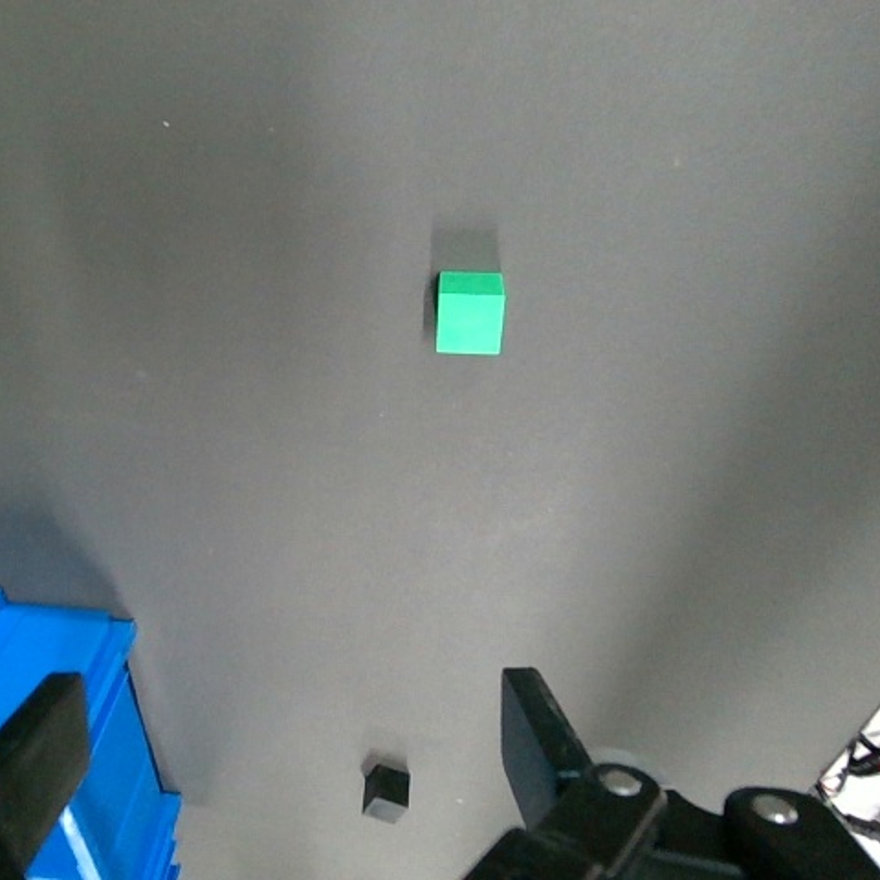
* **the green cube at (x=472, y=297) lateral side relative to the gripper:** right
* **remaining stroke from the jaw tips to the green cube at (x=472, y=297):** 23.0 centimetres
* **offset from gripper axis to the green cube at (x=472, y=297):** right 8.0 centimetres; up 12.3 centimetres
